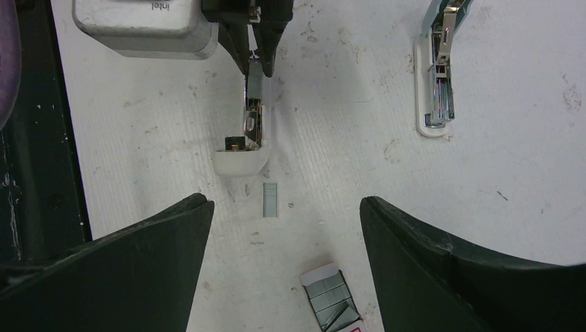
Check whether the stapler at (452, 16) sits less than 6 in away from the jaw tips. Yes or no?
No

